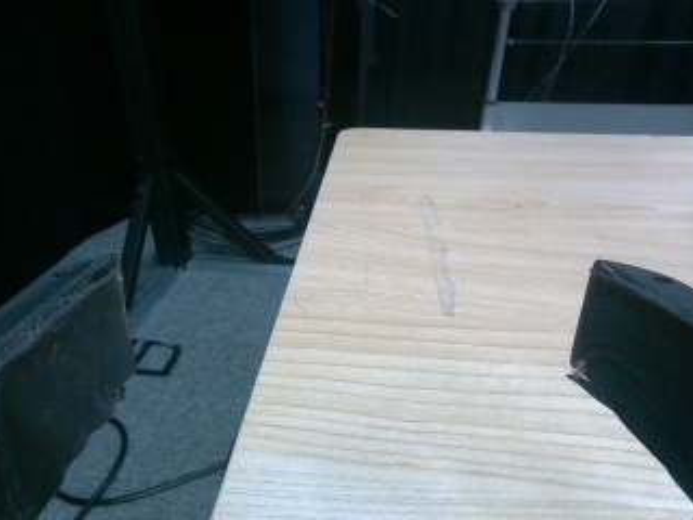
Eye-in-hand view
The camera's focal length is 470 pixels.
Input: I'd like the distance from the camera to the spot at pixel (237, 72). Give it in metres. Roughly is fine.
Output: about 1.14 metres
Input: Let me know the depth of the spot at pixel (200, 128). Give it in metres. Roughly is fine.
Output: about 1.20 metres
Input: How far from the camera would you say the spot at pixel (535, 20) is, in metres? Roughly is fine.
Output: about 1.43 metres
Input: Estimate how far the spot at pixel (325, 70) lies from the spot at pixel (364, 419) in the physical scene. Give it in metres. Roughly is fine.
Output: about 1.16 metres
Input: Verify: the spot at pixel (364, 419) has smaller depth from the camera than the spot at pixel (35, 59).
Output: yep
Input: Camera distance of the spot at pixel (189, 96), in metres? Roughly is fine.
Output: about 1.16 metres
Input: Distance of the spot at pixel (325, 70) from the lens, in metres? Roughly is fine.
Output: about 1.20 metres
